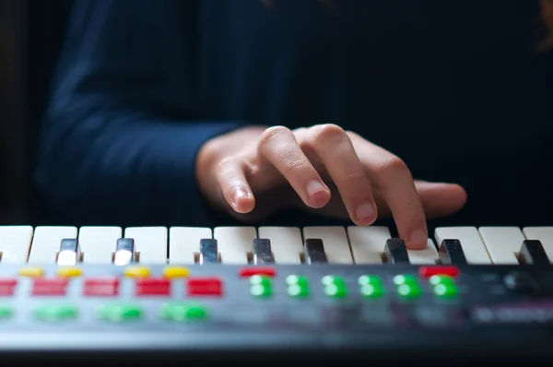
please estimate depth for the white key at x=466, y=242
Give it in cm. approximately 55.6 centimeters
